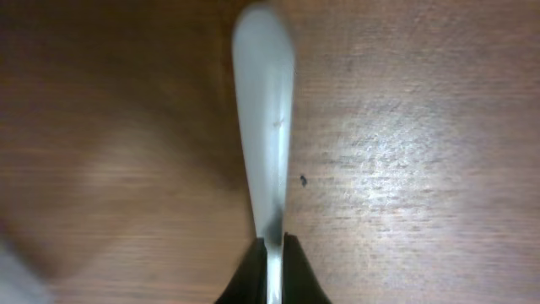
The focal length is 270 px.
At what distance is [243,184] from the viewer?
10.2 cm

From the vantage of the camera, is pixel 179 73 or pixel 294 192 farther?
pixel 294 192

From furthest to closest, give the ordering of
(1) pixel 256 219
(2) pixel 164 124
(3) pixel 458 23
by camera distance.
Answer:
(1) pixel 256 219, (2) pixel 164 124, (3) pixel 458 23

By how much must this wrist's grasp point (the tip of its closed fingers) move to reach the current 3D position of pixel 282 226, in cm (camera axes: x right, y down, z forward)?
(0.6, -0.4, 1.9)

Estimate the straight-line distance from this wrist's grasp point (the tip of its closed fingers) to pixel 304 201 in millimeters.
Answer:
24

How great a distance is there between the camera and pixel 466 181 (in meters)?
0.10

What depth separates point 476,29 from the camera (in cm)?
6.8

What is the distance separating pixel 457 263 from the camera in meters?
0.12

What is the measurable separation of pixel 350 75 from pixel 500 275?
0.13 m

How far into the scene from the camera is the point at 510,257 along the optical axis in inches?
4.76

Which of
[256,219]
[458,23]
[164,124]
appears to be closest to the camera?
[458,23]

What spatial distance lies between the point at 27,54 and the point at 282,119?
75 millimetres

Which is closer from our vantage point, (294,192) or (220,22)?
(220,22)

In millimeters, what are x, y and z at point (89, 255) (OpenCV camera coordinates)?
(-88, 51, 133)

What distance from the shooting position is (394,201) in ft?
0.34

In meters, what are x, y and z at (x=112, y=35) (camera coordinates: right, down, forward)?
(-0.041, -0.031, 0.073)

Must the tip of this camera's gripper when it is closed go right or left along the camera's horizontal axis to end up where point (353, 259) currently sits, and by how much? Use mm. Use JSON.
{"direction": "right", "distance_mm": 40}

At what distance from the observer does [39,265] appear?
140 millimetres

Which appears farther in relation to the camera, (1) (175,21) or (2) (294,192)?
(2) (294,192)

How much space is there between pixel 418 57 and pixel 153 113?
0.08m

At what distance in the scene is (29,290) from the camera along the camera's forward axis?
0.468 ft

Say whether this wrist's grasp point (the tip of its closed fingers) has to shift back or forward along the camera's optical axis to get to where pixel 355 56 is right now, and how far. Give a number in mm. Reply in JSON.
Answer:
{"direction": "back", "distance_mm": 22}

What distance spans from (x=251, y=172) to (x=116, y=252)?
85 millimetres

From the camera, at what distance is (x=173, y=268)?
137 mm

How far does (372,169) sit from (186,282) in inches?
4.43

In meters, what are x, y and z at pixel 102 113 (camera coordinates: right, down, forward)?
(-0.053, -0.012, 0.087)

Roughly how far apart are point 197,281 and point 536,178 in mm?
151
